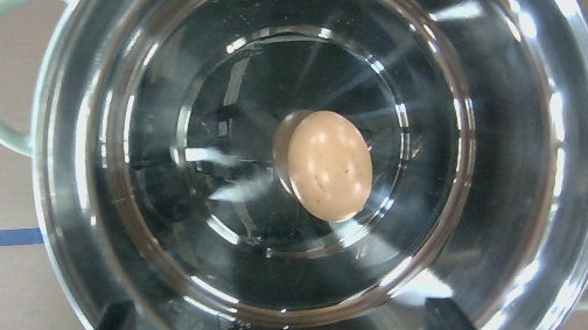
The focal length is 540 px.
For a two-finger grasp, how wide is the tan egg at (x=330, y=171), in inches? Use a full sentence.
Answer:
The real-world width of the tan egg at (x=330, y=171) is close to 1.6 inches.
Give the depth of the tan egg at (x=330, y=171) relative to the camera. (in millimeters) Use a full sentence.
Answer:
Looking through the camera, the tan egg at (x=330, y=171) is about 258 millimeters away.
